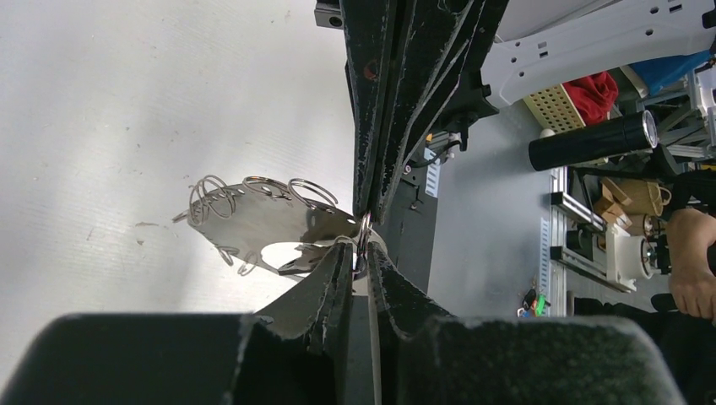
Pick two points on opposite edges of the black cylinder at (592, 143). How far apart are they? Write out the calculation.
Real span ≈ 6.4 cm
Edge pixels: (589, 126), (596, 158)
Apparent span = √((596 - 589)² + (158 - 126)²) = 33 px
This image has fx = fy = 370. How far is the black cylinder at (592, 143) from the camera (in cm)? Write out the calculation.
Distance = focal length × real span / apparent span = 370 × 6.4 / 33 = 71.8 cm
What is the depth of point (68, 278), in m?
0.281
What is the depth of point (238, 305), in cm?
35.9
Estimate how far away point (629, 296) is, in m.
1.026
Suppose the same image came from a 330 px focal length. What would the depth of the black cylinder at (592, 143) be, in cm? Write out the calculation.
Distance = focal length × real span / apparent span = 330 × 6.4 / 33 = 64.0 cm
